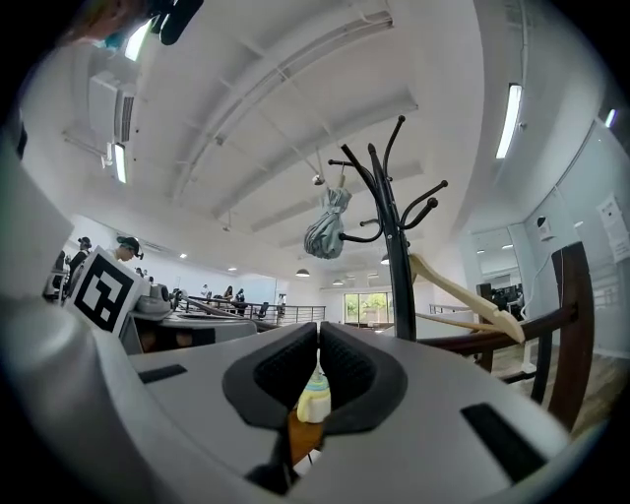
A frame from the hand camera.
> The spot at (333, 128) and the umbrella at (328, 224): distance, in meters? Just the number.
2.46
> Tell me the distance from the viewpoint to the umbrella at (328, 224). Use meters. Just the number.
0.38
> How far off is the spot at (323, 147) from whoever took this picture, in meters? Just the number.
2.19
> Am I right that the spot at (275, 287) is closer to the camera than the stand at (394, 256), or not?
No.
> Is the spot at (333, 128) nearer to the point the photo was taken from than the spot at (281, 229)?
Yes.
> Need depth of the spot at (391, 144) from the camera. Use meters. Just the number.
0.39
> How far is the spot at (290, 194) away from the stand at (394, 256), in meters? Just the number.
3.60
> Estimate the camera's range to the spot at (407, 146). Use meters. Just the number.
2.14
